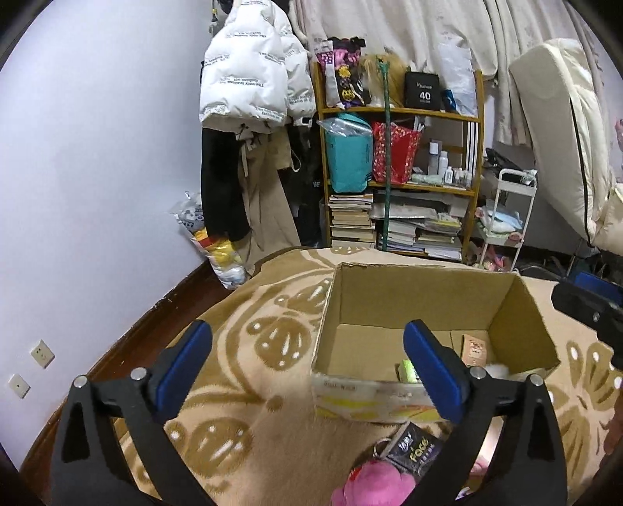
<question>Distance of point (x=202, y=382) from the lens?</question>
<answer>0.277 meters</answer>
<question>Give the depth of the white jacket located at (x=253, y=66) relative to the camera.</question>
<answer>0.550 meters</answer>
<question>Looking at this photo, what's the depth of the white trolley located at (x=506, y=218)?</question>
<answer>0.744 meters</answer>
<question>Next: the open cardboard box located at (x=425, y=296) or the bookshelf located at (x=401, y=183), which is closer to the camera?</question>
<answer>the open cardboard box</answer>
